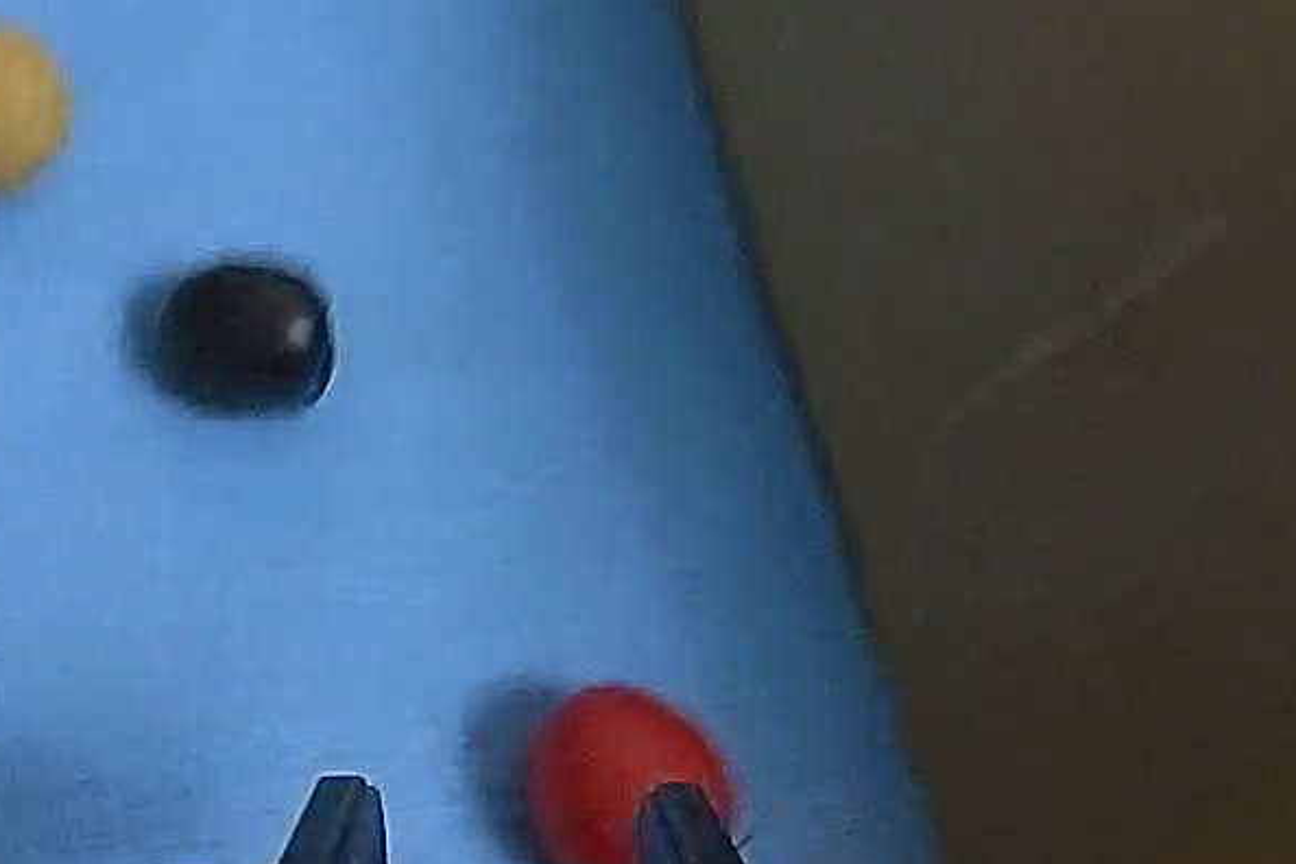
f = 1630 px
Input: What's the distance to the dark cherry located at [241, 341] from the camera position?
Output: 24.3 centimeters
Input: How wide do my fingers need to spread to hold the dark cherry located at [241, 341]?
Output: 2.7 centimeters
